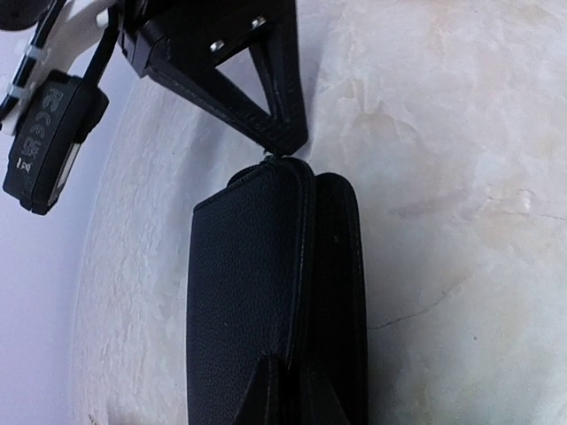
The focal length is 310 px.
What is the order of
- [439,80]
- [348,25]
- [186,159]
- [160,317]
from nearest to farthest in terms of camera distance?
1. [439,80]
2. [348,25]
3. [160,317]
4. [186,159]

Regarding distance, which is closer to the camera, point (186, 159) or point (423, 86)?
point (423, 86)

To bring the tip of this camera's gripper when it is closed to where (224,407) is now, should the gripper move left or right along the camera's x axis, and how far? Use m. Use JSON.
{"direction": "left", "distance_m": 0.027}

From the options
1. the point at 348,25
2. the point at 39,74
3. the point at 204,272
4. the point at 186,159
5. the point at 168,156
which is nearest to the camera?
the point at 39,74

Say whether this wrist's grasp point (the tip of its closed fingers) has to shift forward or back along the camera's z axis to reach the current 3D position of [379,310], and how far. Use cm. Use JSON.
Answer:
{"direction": "forward", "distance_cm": 2.2}

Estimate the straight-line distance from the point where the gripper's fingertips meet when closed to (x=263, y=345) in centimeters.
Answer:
1.1

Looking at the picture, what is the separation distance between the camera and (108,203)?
411 millimetres

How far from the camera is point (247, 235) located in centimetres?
11.9

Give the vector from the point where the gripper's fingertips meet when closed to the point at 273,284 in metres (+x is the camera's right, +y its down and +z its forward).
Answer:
(-0.005, -0.027, 0.007)

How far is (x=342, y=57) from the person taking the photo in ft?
0.53

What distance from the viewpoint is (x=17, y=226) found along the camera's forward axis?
1.336 feet

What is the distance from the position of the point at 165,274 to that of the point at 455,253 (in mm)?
214

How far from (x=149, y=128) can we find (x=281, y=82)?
28.1 cm

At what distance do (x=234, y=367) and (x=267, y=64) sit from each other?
0.433 feet

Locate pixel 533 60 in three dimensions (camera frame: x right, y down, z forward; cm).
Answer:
(10.3, -6.3, 8.9)

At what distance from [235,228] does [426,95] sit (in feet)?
0.34

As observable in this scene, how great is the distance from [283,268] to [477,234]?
0.07 meters

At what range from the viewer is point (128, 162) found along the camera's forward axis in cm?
38.2

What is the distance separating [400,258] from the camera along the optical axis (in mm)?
117

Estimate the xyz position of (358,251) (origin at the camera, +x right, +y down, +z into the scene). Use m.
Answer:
(0.026, 0.013, 0.109)

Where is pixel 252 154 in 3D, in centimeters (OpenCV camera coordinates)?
(-2.0, -3.7, 19.5)

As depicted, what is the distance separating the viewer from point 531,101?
0.294ft

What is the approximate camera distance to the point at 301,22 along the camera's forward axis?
19.9cm

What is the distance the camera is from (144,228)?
29.0 centimetres

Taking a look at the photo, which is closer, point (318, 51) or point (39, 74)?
point (39, 74)

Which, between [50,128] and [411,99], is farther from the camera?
[411,99]
